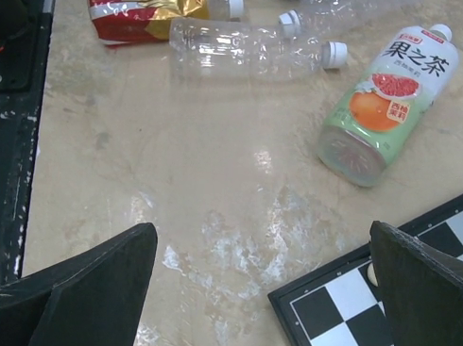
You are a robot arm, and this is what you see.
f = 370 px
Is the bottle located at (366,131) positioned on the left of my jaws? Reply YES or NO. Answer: NO
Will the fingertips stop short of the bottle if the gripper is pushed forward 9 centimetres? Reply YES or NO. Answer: YES
